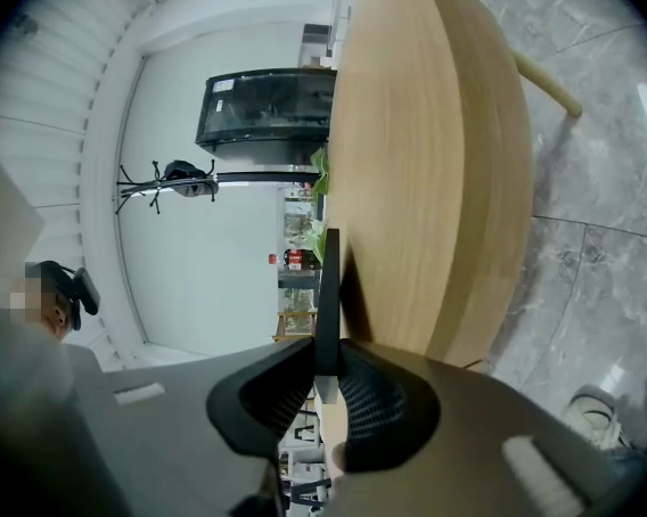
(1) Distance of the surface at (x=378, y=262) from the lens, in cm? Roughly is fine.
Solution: I'd say 12 cm.
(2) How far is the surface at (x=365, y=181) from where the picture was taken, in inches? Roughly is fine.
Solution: Looks like 6 in.
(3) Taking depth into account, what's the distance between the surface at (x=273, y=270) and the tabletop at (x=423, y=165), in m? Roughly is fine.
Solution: 1.51 m or so.
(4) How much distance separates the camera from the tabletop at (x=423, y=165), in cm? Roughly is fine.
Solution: Maybe 7 cm.
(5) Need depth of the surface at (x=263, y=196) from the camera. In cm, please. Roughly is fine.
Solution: About 133 cm from the camera.
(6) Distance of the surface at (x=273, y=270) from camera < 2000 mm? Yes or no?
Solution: Yes.
